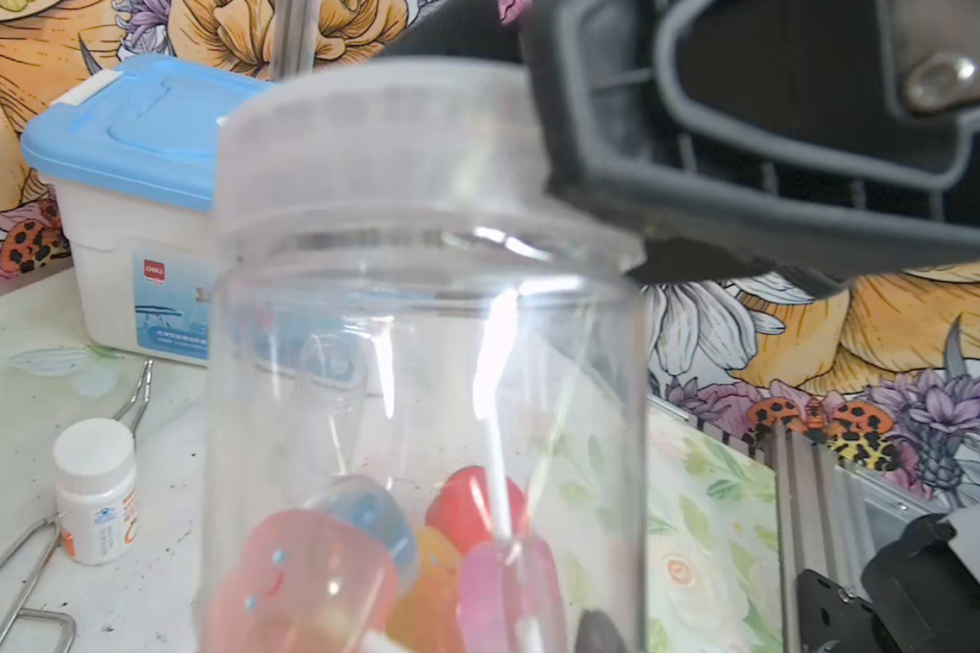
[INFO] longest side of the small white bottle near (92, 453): 0.089m.
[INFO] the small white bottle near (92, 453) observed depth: 0.336m.
